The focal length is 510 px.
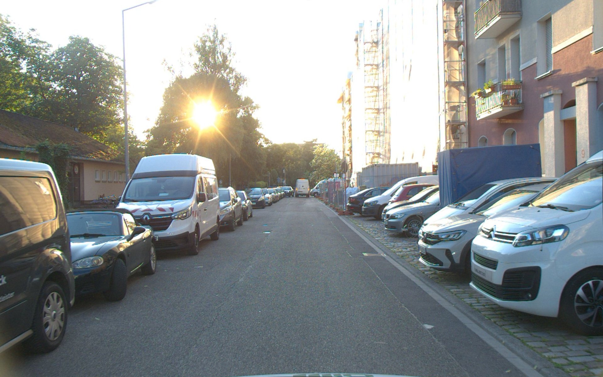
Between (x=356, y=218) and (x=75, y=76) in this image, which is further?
(x=75, y=76)

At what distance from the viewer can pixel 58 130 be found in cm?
3835

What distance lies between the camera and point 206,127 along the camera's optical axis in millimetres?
44763

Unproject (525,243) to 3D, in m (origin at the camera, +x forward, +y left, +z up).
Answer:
(5.57, -2.41, -0.61)

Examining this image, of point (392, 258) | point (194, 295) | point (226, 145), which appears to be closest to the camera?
point (194, 295)

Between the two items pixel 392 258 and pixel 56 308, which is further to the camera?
pixel 392 258

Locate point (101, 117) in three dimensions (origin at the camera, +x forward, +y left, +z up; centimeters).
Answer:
(4547, 1834, 577)

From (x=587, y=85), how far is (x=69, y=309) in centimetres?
1548

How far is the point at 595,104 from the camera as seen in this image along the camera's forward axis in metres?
15.3

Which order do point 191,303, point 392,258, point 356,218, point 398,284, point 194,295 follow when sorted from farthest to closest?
point 356,218, point 392,258, point 398,284, point 194,295, point 191,303

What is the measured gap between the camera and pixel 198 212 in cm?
1229

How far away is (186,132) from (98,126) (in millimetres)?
7825

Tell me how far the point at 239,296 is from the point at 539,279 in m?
3.95

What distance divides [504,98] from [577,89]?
6325mm

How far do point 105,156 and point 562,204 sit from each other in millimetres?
38158

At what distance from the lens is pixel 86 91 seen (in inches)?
1753

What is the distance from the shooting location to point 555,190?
6.70 metres

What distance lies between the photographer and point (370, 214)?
22.7 m

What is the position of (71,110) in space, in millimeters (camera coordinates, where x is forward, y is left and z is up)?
(45360, 21004, 6414)

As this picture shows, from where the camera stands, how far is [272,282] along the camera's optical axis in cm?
833

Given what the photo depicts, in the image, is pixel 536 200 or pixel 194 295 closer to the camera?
pixel 536 200

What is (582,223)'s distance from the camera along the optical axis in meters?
5.28

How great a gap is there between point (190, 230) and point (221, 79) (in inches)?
1329
